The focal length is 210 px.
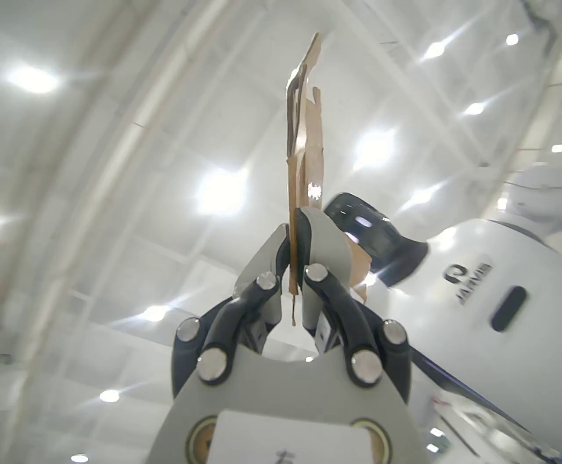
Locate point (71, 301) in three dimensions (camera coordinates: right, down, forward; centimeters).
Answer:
(-461.6, 165.8, 392.7)

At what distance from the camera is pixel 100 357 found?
4.109 metres

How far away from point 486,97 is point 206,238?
251.88 inches

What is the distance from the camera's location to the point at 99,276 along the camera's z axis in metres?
3.960

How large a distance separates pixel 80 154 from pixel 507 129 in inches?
333.90

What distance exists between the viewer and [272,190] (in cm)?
417.4

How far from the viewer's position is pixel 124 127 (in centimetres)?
334.3

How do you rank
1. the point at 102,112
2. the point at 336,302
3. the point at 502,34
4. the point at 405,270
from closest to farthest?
the point at 336,302, the point at 405,270, the point at 102,112, the point at 502,34

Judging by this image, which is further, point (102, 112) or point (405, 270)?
point (102, 112)

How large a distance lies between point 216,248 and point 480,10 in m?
6.839

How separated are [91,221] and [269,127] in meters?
3.743

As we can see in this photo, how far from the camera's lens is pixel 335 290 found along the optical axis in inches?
3.17

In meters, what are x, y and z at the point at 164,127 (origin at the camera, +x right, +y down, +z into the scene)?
(-2.356, -1.754, 3.741)

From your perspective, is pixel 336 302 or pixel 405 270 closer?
pixel 336 302

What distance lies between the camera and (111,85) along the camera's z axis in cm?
323.0

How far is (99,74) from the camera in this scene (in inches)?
119.65

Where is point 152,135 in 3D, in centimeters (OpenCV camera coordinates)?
(-251.7, -156.4, 362.6)

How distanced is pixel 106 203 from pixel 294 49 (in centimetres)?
451.7

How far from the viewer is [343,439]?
44mm

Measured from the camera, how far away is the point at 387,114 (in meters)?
4.303

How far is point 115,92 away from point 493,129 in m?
7.434

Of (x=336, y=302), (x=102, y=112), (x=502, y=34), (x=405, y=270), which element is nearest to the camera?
(x=336, y=302)

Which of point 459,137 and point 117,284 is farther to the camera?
point 459,137
